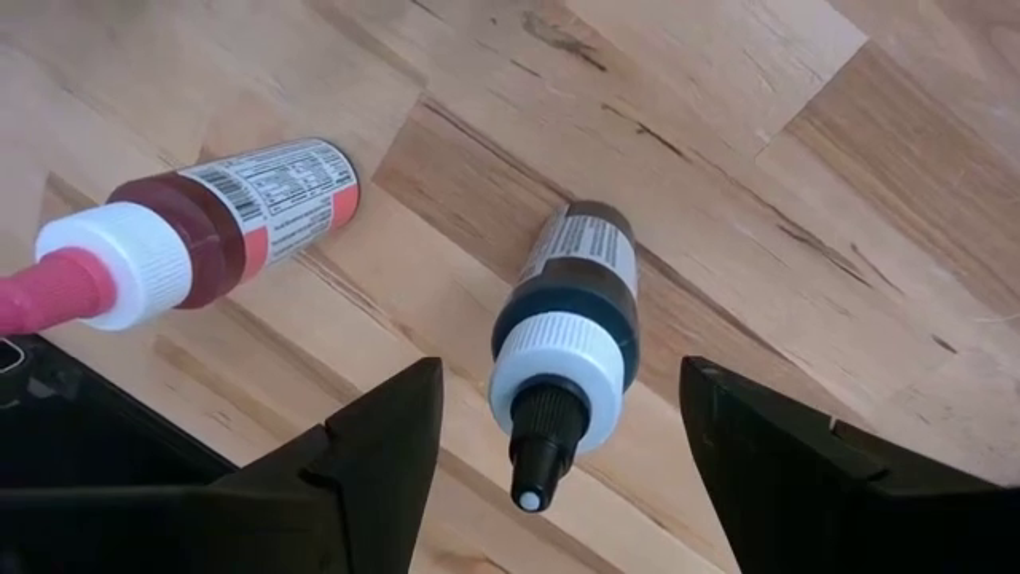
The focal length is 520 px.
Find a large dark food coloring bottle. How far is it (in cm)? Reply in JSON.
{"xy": [564, 334], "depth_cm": 10.5}
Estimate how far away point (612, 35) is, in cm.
15.9
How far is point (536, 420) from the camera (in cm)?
9.4
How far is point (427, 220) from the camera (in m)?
0.20
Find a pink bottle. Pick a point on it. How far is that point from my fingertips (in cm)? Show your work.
Where the fingertips would meet: at (568, 379), depth ≈ 10.9 cm
Pink bottle: at (153, 252), depth ≈ 11.4 cm
Ahead = object depth - fingertip depth = 11.4 - 10.9 = 0.5 cm
Right of the fingertips ≈ -9.2 cm
Down from the fingertips ≈ -2.7 cm
Total distance = sqrt(ahead^2 + right^2 + down^2) = sqrt(0.5^2 + (-9.2)^2 + (-2.7)^2) = 9.6 cm
